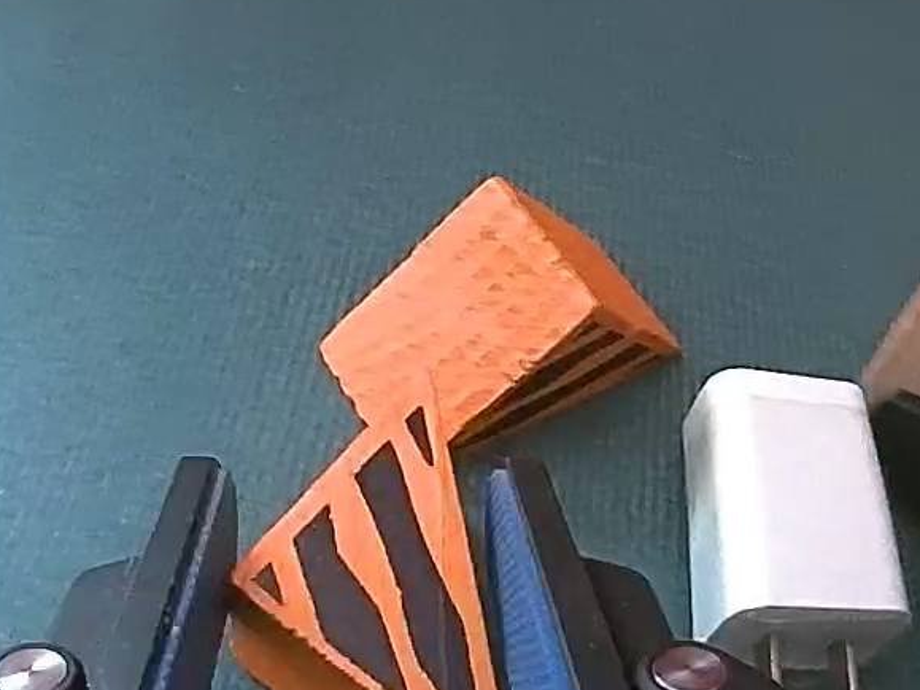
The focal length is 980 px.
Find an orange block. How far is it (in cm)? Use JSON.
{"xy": [518, 315], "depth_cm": 14.8}
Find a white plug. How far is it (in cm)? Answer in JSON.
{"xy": [792, 530], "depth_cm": 12.6}
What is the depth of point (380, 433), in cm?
12.6
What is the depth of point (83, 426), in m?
0.16
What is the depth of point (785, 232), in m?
0.20
